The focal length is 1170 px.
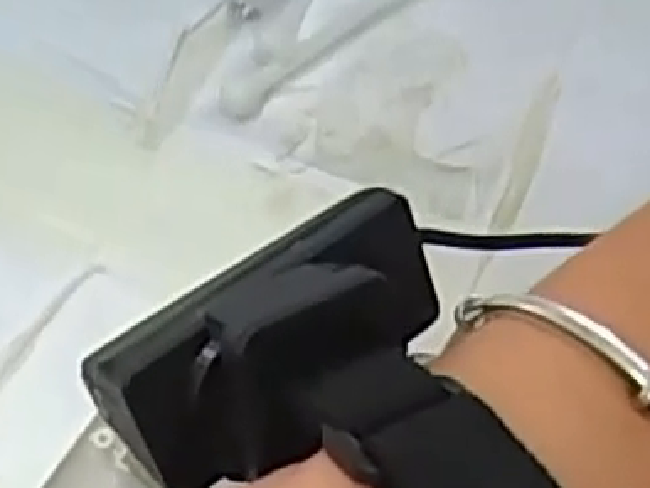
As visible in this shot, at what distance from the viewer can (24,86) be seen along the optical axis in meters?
0.359

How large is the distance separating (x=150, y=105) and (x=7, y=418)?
0.367ft

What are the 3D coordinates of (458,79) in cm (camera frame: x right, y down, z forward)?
(4.4, -5.4, 39.0)

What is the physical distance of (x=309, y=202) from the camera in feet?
1.162

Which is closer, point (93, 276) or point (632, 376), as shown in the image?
point (632, 376)

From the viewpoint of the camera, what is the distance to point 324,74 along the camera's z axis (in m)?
0.380

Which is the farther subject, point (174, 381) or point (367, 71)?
point (367, 71)

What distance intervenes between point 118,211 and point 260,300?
145 mm

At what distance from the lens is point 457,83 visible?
1.279 ft

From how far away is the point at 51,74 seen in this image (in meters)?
0.365

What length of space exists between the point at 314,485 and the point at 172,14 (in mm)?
248

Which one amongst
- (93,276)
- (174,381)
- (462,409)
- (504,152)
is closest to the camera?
(462,409)

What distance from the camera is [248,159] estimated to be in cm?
36.1

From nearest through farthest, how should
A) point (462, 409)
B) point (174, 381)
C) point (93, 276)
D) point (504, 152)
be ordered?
1. point (462, 409)
2. point (174, 381)
3. point (93, 276)
4. point (504, 152)

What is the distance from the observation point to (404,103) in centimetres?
38.3

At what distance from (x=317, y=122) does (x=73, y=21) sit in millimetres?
88

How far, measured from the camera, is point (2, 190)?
1.133 feet

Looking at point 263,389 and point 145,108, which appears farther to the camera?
point 145,108

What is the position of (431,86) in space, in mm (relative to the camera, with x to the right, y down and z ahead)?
(35, -52, 388)

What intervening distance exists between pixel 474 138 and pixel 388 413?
0.198m

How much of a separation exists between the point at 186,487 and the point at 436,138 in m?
0.182

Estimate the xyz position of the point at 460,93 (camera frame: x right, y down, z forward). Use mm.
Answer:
(44, -50, 388)

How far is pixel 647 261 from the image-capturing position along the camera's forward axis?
23.7cm
